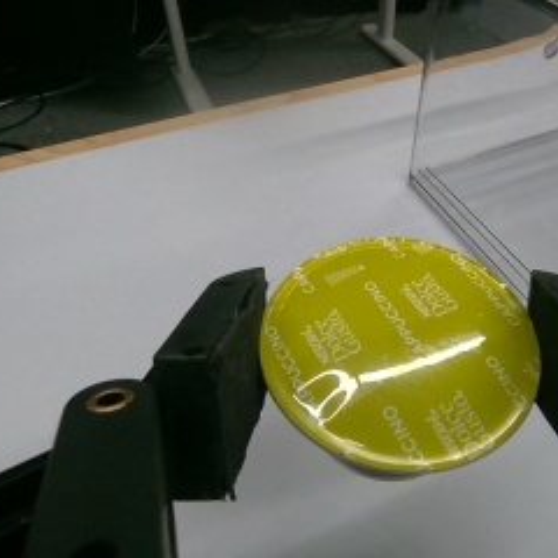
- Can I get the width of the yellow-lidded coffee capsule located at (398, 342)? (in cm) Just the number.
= 5.2
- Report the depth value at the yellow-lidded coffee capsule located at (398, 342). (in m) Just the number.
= 0.096
